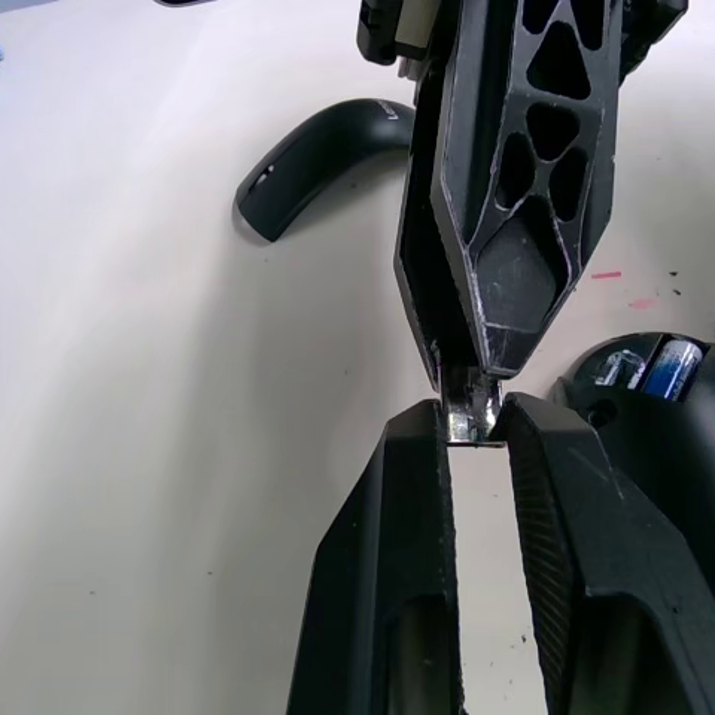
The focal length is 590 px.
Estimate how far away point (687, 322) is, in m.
0.215
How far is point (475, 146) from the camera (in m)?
0.091
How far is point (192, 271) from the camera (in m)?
0.299
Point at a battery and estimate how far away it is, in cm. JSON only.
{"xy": [674, 364], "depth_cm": 18.0}
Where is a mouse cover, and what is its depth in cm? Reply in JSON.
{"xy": [315, 149], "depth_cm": 29.5}
